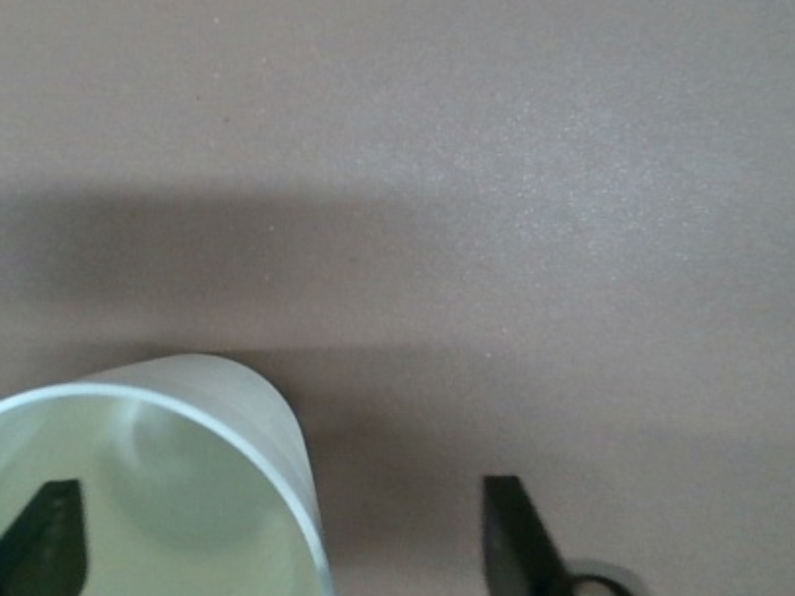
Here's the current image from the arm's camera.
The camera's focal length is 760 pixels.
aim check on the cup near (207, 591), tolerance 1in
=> no
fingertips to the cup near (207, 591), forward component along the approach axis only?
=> 2cm
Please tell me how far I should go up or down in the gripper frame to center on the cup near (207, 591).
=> down by 3cm
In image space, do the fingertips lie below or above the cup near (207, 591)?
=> above
